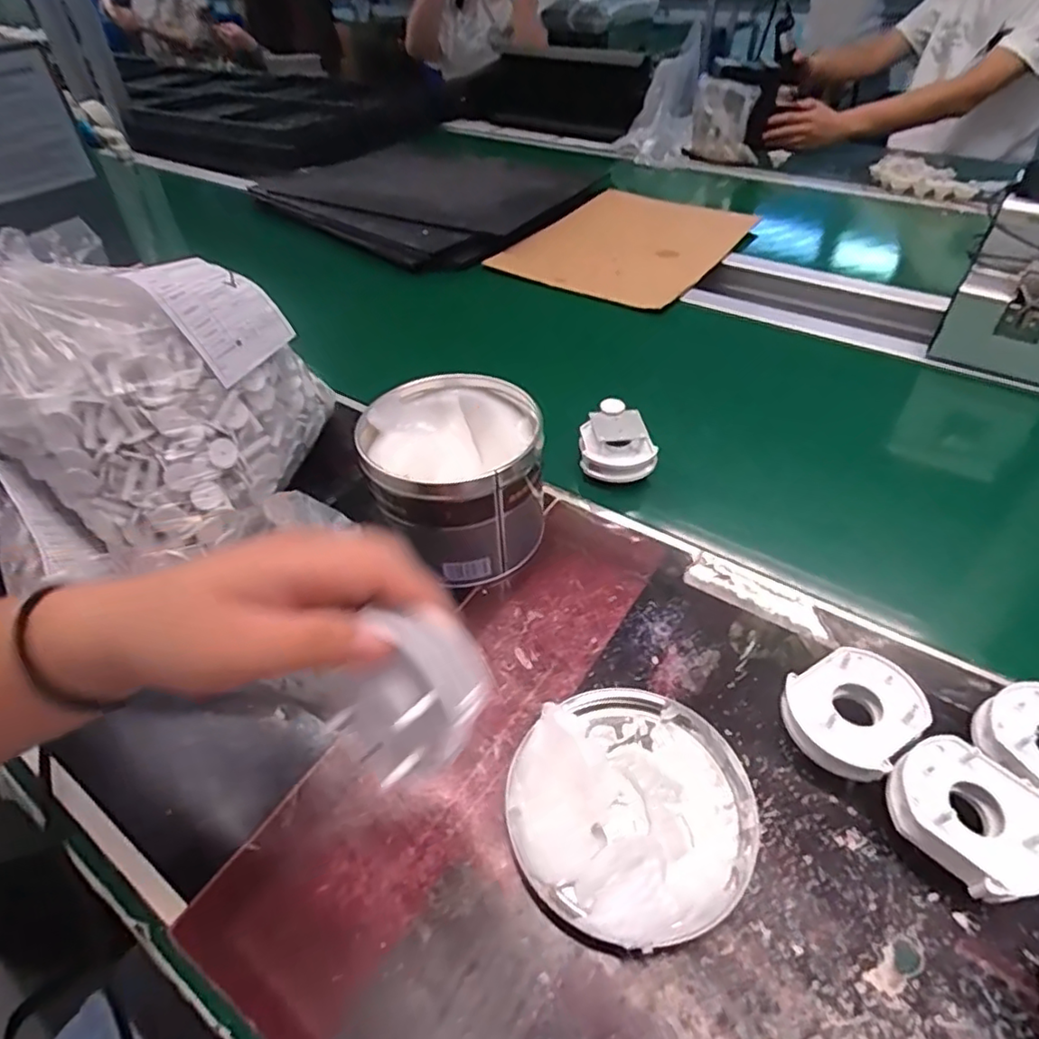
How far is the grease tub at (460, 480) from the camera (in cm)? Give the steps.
Endpoints: (454, 373), (453, 589)
True size ≈ 16.3 cm
Size in the image = √((454 − 453)² + (589 − 373)²) = 216 px
Focal length ≈ 610 px
Distance from the camera = focal length × true size ÷ size in the image = 610 × 16.3 ÷ 216 = 46.0 cm
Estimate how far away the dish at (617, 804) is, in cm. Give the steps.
Endpoints: (630, 687), (630, 950)
True size ≈ 14.0 cm
Size in the image = 950 − 687 = 263 px
Distance from the camera = focal length × true size ÷ size in the image = 610 × 14.0 ÷ 263 = 32.5 cm
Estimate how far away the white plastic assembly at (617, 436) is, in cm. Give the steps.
Endpoints: (617, 398), (617, 484)
True size ≈ 7.5 cm
Size in the image = 484 − 398 = 86 px
Distance from the camera = focal length × true size ÷ size in the image = 610 × 7.5 ÷ 86 = 53.2 cm
